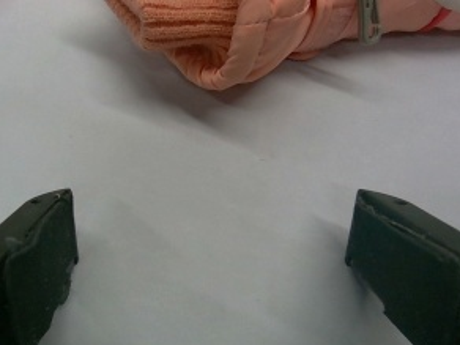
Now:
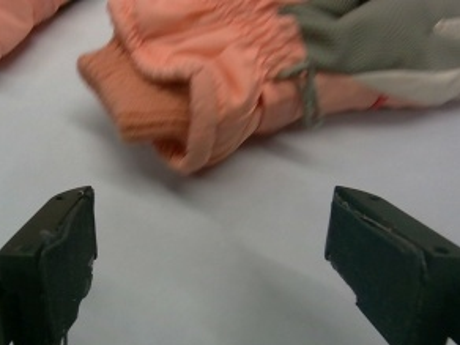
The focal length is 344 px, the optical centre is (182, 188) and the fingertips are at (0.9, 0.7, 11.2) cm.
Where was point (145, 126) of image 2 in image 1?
[175, 23]
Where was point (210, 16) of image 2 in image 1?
out of view
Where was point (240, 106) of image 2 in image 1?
[294, 1]
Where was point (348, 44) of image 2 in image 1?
out of view
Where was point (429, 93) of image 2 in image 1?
out of view
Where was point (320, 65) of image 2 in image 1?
out of view
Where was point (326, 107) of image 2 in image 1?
[381, 20]
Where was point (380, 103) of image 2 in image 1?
[438, 20]
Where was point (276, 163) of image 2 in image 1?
[318, 89]
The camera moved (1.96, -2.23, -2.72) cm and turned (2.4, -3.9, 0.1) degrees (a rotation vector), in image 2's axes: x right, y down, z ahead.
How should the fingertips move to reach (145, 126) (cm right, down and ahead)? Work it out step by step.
Same point in image 1: (175, 23)
Lens distortion: small
Corrected for the turn = (175, 23) rotated by (-2.4, 3.9, -0.1) degrees = (198, 40)
Disparity in y = 40 - 126 = -86 px
Pixels from centre = 40 - 188 = -148 px
Depth = (focal length × move down - pixels from centre × move ahead) / disparity = (344 × (-2.23) - (-148) × (-2.72)) / (-86) = (-767.12 - 402.56) / (-86) = -1169.68 / (-86) = 13.6 cm
Right of the camera = (x - centre x) × depth / focal length = (145 - 182) × 13.6 / 344 = -1.5 cm
Down from the camera = (y - centre y) × depth / focal length = (126 - 188) × 13.6 / 344 = -2.5 cm
Offset = (right, down, depth) - fingertips = (-1.5, -2.5, 13.6) - (0.9, 0.7, 11.2) = (-2.4, -3.2, 2.4) cm
Between the fingers? no
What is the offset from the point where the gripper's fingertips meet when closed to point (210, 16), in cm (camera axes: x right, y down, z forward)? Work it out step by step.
Same point in image 1: out of view, so can't triangulate
Estimated depth ≈ 13.9 cm
Right of the camera = (x - centre x) × depth / focal length = (210 - 182) × 13.9 / 344 = 1.1 cm
Down from the camera = (y - centre y) × depth / focal length = (16 - 188) × 13.9 / 344 = -7.0 cm
Offset = (right, down, depth) - fingertips = (1.1, -7.0, 13.9) - (0.9, 0.7, 11.2) = (0.2, -7.7, 2.7) cm
Between the fingers? no
